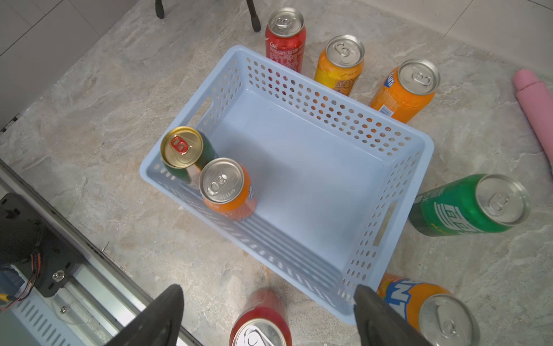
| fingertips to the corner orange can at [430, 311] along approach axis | 2 in |
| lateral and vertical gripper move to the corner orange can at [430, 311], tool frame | Right: 6 in, down: 4 in |
